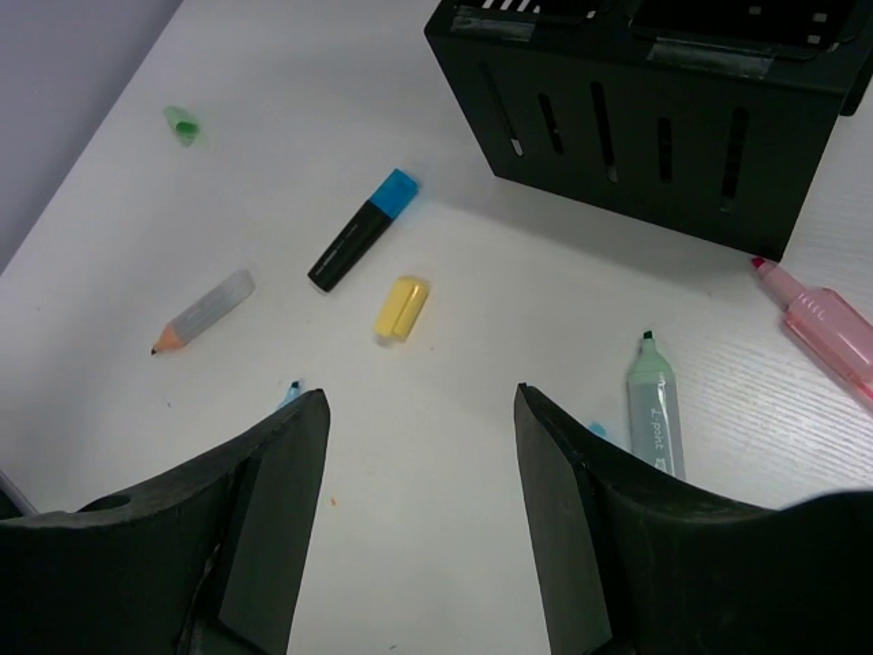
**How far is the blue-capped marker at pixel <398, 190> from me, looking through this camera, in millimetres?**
Looks like 393 mm.

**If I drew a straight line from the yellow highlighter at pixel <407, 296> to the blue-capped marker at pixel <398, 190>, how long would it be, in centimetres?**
I'd say 8.8 cm.

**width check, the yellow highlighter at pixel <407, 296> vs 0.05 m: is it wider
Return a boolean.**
False

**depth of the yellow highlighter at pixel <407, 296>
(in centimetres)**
I'd say 35.7 cm.

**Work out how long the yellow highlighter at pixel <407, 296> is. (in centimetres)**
That's around 4.4 cm.

